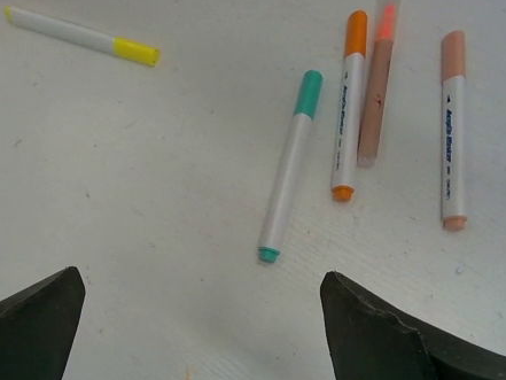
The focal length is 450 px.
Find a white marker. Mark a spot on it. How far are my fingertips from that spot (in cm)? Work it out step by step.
Where the fingertips would meet: at (200, 283), depth ≈ 14.9 cm
White marker: at (289, 169), depth ≈ 27.5 cm
Ahead = object depth - fingertip depth = 27.5 - 14.9 = 12.6 cm
Right of the fingertips ≈ 4.9 cm
Down from the fingertips ≈ -5.5 cm
Straight-line distance = √(ahead² + right² + down²) = √(12.6² + 4.9² + (-5.5)²) = 14.6 cm
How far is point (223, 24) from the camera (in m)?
0.305
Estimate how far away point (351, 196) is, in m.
0.274
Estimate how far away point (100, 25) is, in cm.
32.0
